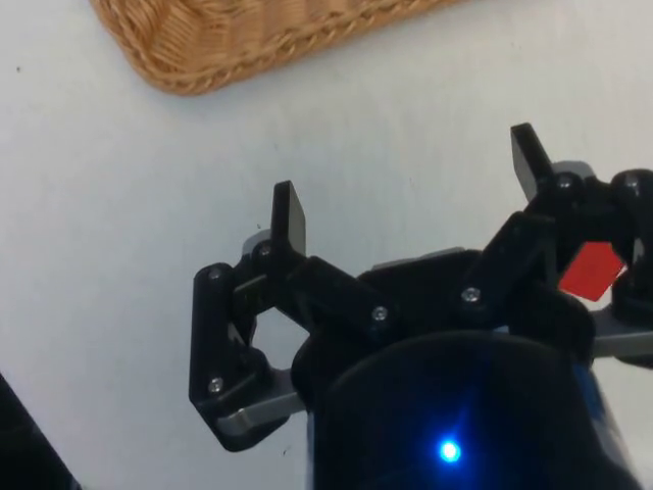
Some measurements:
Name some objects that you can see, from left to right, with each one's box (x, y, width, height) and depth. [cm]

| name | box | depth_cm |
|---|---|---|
| brown wicker basket | [91, 0, 365, 95] | 39.6 |
| red block | [559, 242, 65, 59] | 43.2 |

